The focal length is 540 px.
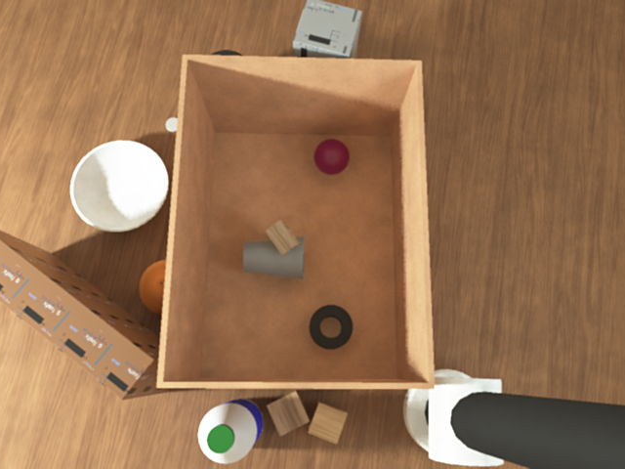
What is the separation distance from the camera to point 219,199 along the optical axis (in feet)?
2.831

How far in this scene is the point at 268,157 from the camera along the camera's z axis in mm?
881

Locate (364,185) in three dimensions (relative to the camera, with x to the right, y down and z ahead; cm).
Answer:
(8.4, -7.9, 87.2)

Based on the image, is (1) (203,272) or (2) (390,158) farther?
(2) (390,158)

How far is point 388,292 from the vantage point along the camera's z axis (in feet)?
2.724

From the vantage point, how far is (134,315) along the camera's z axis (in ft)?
2.695

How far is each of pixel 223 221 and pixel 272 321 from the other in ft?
0.577

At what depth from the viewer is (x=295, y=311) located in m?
0.822

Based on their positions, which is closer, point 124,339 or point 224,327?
point 124,339

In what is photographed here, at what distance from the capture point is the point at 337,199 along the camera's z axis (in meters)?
0.865

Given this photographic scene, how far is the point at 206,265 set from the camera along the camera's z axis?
0.827m

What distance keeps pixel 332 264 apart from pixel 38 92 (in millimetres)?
562

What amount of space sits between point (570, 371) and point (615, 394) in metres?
0.073

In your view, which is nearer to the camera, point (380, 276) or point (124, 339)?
point (124, 339)

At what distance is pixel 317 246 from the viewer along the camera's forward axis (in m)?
0.847

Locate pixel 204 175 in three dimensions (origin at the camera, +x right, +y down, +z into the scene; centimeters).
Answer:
(-15.8, -8.7, 80.2)

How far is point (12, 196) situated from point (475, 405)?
0.746m

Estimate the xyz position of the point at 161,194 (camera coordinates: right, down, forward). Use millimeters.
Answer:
(-234, -61, 848)

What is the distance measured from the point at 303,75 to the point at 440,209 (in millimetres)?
316

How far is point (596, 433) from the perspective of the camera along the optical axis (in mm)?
412

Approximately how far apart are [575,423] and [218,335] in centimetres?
51.6
